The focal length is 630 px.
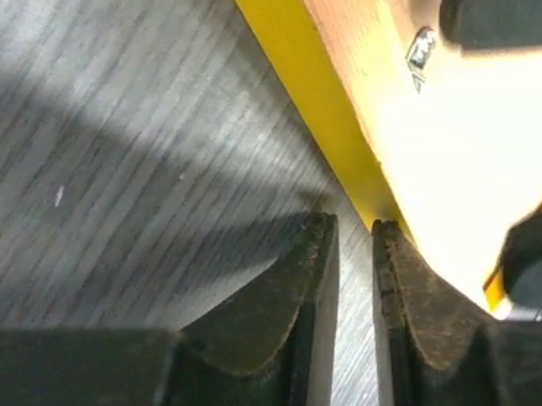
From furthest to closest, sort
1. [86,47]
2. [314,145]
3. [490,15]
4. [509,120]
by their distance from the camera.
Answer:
[509,120], [314,145], [490,15], [86,47]

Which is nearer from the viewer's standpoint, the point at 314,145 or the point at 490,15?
the point at 490,15

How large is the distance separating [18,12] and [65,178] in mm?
26

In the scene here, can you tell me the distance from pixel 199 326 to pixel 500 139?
0.123 metres

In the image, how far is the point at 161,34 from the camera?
0.099 meters

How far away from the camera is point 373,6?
0.098 m

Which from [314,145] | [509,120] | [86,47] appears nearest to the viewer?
[86,47]

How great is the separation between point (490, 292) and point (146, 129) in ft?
0.484

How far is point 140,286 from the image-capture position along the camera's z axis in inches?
4.77

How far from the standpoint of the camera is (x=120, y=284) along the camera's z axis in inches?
4.63

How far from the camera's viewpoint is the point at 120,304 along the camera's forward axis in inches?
4.72

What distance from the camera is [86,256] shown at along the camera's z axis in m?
0.110

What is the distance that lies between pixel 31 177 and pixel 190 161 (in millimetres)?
28

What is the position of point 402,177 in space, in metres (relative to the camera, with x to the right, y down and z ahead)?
(0.027, -0.005, 0.129)

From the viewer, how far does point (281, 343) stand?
0.076 m

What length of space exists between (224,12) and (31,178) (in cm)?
3.9

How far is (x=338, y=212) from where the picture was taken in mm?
154

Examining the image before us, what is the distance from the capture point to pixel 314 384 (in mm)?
103

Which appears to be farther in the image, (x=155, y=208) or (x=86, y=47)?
(x=155, y=208)

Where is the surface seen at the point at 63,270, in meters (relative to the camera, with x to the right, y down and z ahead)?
(-0.033, 0.011, 0.108)

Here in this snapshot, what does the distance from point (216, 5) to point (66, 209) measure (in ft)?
0.131

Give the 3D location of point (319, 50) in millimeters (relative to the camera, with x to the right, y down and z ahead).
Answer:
(8, -24, 100)

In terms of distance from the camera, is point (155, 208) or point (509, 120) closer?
point (155, 208)
